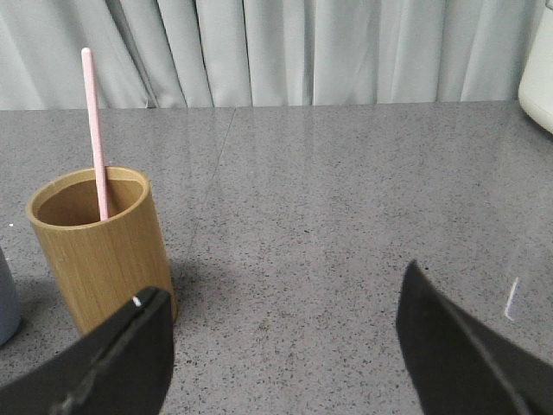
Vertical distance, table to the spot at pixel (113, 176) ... 12 centimeters
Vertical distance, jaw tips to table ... 20 centimeters
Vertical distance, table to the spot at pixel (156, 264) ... 7 centimeters
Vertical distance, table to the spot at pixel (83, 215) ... 10 centimeters
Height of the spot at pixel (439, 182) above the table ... 0 centimeters
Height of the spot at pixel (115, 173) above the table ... 13 centimeters
